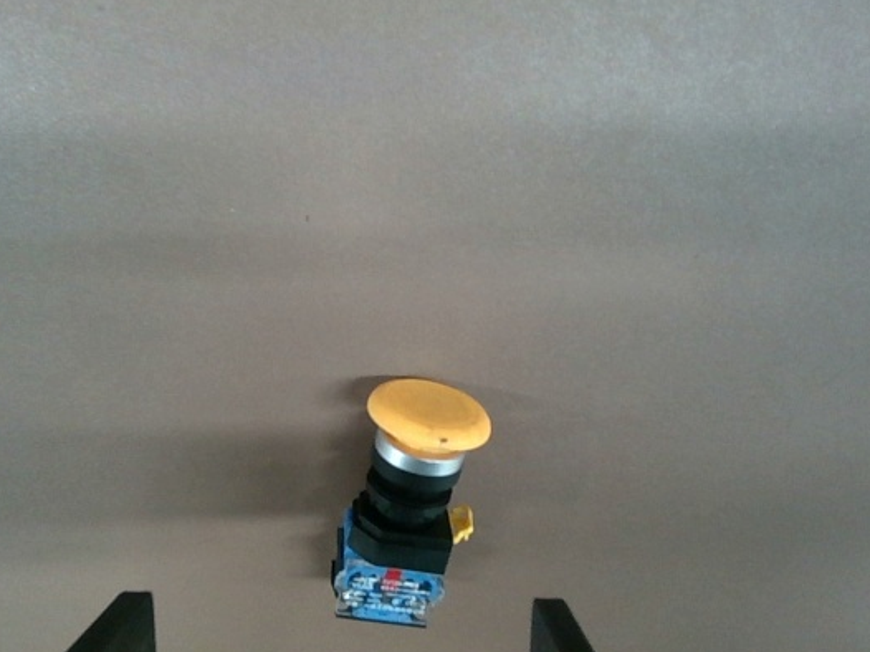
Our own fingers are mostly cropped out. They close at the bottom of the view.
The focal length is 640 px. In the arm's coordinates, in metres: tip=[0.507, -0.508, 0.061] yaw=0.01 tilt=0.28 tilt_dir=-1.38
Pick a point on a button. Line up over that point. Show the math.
Button: at (407, 492)
Going straight down, the gripper lands at: (344, 532)
Gap right in the picture ≈ 0.019 m
Gap up in the picture ≈ 0.019 m
Picture right, in the arm's axes = (cos(yaw), sin(yaw)) = (cos(0.01), sin(0.01)) = (1.000, 0.010)
Picture up, in the arm's axes = (-sin(yaw), cos(yaw)) = (-0.010, 1.000)
Move = gap right × picture right + gap up × picture up = 0.019 × (1.000, 0.010) + 0.019 × (-0.010, 1.000) = (0.019, 0.019) m
Target = tip + move = (0.507, -0.508) + (0.019, 0.019) = (0.526, -0.489) m
Length of the move = √(0.019² + 0.019²) = 0.027 m
Lined up before the move (within 0.02 m)? 0.027 ≥ 0.02, so no
